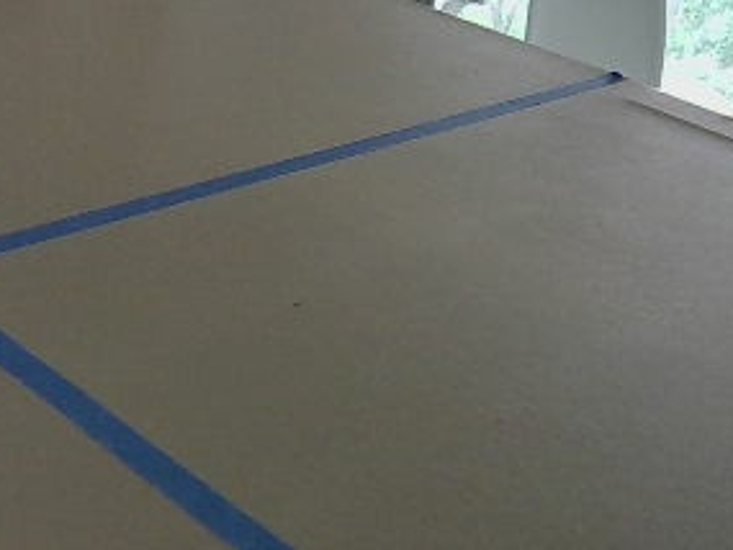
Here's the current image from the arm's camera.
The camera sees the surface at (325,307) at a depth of 15.2 inches.
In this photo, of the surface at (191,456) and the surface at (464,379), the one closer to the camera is the surface at (191,456).
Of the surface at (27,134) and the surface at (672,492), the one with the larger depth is the surface at (27,134).
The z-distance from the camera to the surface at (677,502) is 12.3 inches.
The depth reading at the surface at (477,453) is 12.7 inches.
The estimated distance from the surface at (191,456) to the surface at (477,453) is 3.0 inches.
